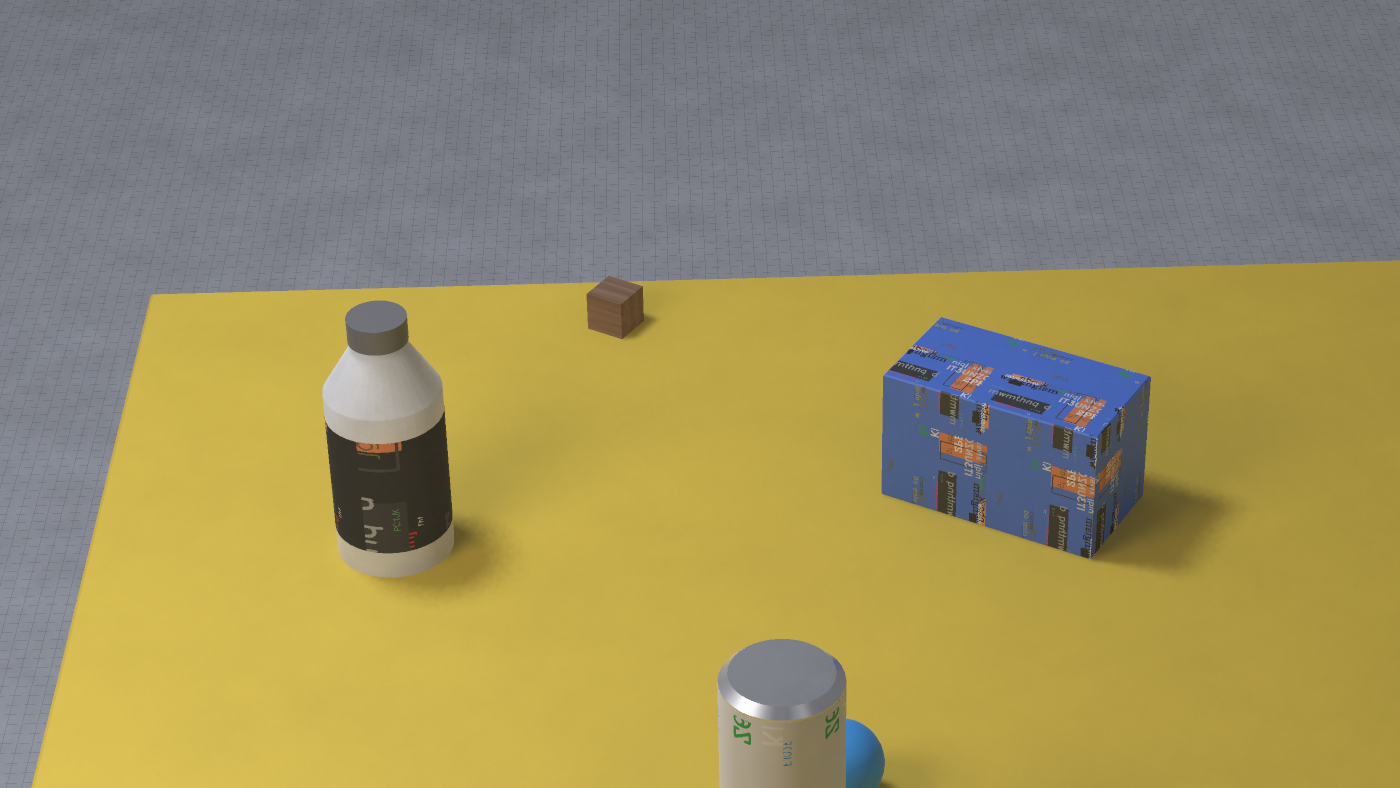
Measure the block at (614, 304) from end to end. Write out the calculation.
Real size ≈ 3.4 cm
Edge pixels: (613, 277), (616, 337)
Size in the image = √((616 - 613)² + (337 - 277)²) = 60 px
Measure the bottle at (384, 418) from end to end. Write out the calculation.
Real size ≈ 14.3 cm
Edge pixels: (373, 301), (400, 576)
Size in the image = √((400 - 373)² + (576 - 301)²) = 276 px
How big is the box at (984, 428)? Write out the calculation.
Real size ≈ 13.8 cm
Edge pixels: (883, 400), (1143, 474)
Size in the image = √((1143 - 883)² + (474 - 400)²) = 270 px
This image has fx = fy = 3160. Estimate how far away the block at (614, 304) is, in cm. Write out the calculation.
Distance from the camera = focal length × real size / size in the image = 3160 × 3.4 / 60 = 179.1 cm
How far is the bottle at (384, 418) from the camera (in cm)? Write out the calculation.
Distance from the camera = focal length × real size / size in the image = 3160 × 14.3 / 276 = 163.7 cm
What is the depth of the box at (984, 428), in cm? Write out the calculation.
Distance from the camera = focal length × real size / size in the image = 3160 × 13.8 / 270 = 161.5 cm
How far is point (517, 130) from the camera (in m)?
3.301
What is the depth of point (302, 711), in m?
1.496
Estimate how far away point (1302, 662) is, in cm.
151.3
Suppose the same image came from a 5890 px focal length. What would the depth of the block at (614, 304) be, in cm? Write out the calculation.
Distance from the camera = focal length × real size / size in the image = 5890 × 3.4 / 60 = 333.8 cm
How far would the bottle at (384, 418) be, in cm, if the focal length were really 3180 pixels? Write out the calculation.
Distance from the camera = focal length × real size / size in the image = 3180 × 14.3 / 276 = 164.8 cm
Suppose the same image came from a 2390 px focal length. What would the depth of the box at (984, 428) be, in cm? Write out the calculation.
Distance from the camera = focal length × real size / size in the image = 2390 × 13.8 / 270 = 122.2 cm
